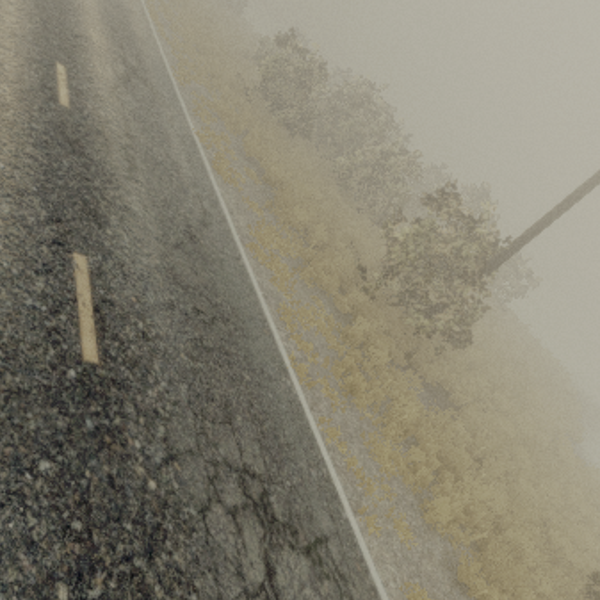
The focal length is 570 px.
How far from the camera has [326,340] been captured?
36.6ft

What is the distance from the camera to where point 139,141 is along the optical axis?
35.8 ft

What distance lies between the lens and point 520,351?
25.0 metres

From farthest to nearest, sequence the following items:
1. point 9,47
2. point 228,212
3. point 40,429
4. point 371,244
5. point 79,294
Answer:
1. point 371,244
2. point 228,212
3. point 9,47
4. point 79,294
5. point 40,429

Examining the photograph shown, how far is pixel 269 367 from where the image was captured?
27.7 ft

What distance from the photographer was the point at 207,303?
27.5ft

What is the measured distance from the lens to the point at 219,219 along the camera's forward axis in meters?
11.2

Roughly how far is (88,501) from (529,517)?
987cm

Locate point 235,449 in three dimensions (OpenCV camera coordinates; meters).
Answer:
(-0.75, 1.71, 6.44)

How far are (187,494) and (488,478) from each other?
335 inches

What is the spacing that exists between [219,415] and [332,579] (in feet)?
7.12

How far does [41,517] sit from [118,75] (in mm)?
11082

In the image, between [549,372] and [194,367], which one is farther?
[549,372]

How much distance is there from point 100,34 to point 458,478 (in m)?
13.1

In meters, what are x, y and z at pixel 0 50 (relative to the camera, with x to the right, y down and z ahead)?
(-5.03, -4.17, 9.39)

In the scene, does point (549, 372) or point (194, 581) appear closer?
point (194, 581)

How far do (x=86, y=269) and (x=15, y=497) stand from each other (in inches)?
128

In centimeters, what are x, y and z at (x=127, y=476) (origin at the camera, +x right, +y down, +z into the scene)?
(-157, 160, 503)

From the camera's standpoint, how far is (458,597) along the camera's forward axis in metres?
8.07

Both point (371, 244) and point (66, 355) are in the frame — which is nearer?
point (66, 355)

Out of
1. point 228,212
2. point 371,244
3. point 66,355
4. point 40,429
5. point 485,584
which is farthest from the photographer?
point 371,244

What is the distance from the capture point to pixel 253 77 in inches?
1045

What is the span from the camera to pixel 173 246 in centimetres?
885
